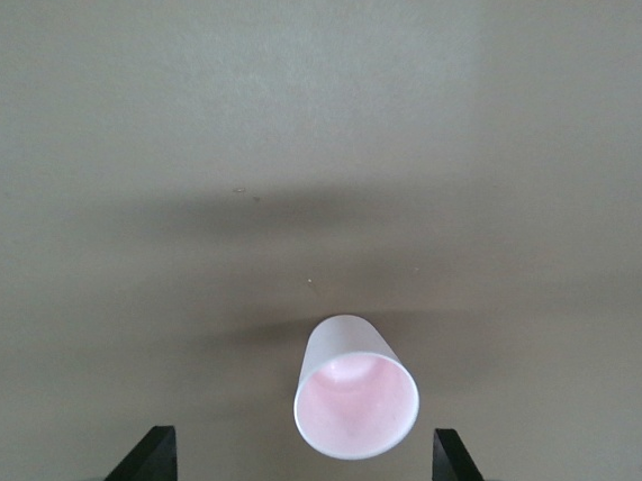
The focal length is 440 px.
left or right from the gripper to the pink cup: right
the pink cup forward distance from tips along the gripper's axis: 5.3 inches
